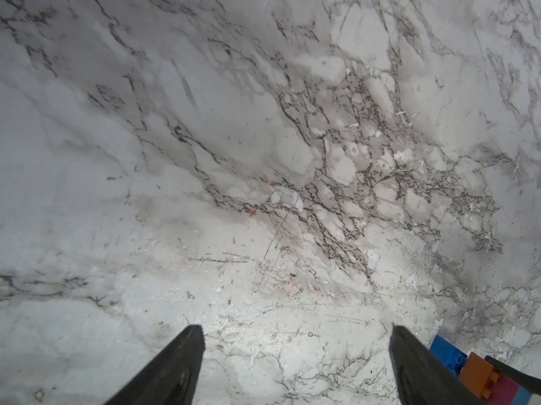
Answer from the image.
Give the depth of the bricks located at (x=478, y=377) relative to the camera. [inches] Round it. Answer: 7 in
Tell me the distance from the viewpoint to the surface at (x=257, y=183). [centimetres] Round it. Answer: 16 cm
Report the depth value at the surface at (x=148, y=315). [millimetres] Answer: 150 mm
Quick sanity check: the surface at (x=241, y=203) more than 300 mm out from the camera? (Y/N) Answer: N
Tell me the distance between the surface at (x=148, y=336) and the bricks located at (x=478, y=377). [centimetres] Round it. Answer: 28 cm
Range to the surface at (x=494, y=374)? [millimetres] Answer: 180 mm
